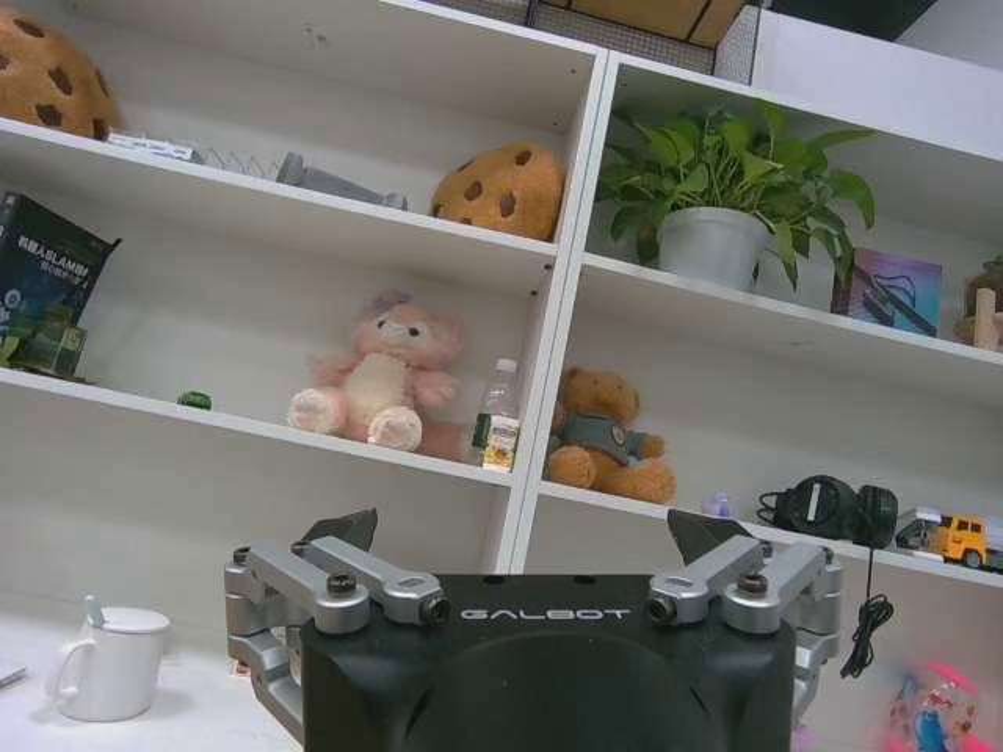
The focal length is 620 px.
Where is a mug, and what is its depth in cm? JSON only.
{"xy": [108, 660], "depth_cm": 64.8}
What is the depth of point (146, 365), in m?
1.064
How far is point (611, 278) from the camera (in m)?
0.947
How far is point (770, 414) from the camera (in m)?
1.161
